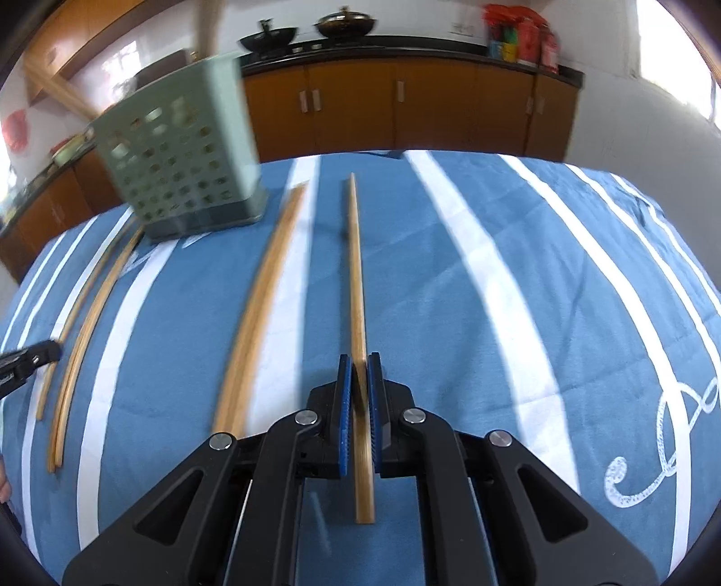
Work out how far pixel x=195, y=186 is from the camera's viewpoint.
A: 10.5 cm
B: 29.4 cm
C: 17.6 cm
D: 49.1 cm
C: 17.6 cm
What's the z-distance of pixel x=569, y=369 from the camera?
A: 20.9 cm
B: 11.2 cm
B: 11.2 cm
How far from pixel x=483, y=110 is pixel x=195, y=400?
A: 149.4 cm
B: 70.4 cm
A: 149.4 cm
